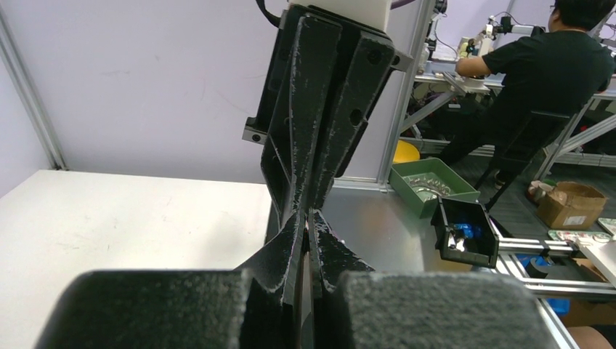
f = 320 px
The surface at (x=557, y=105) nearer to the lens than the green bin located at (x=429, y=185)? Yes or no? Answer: No
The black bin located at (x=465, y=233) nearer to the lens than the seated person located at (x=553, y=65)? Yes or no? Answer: Yes
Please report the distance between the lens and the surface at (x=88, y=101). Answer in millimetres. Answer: 883 millimetres from the camera.
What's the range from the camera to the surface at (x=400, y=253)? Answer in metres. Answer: Maybe 0.761 metres.
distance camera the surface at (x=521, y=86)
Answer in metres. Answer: I'd say 1.572 metres.
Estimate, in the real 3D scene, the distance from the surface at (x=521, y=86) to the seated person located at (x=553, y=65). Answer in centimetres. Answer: I'd say 14.9 centimetres.
